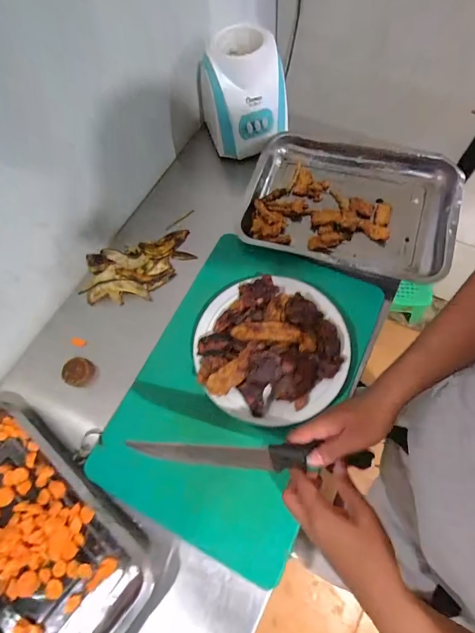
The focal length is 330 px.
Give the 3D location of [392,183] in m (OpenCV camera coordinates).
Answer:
(0.278, -0.237, 0.593)

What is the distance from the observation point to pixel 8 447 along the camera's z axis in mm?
485

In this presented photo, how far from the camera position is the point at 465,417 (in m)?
0.258

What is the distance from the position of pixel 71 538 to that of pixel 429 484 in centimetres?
43.5

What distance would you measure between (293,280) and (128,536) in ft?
1.360

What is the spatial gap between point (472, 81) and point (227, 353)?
30.46 inches

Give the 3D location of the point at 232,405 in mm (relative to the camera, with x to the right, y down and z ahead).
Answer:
(-7, 122, 456)

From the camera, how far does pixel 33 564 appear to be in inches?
16.61

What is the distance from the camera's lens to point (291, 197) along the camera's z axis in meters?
0.618

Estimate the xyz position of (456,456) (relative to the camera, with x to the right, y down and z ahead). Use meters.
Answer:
(0.170, 0.108, 0.257)

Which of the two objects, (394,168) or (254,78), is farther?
(394,168)

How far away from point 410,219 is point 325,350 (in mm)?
297

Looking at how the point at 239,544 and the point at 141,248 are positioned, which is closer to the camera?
the point at 239,544

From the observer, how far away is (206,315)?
1.682ft

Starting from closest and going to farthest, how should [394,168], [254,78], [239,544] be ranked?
1. [239,544]
2. [254,78]
3. [394,168]

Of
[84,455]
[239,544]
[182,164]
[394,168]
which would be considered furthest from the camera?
[182,164]

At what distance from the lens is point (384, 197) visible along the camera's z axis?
595mm

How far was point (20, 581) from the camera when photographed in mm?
413

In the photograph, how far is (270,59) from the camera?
514 millimetres

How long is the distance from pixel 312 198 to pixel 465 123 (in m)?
0.498

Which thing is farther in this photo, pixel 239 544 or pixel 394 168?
pixel 394 168

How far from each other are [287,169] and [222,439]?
1.653 ft

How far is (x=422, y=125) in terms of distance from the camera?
0.791 m
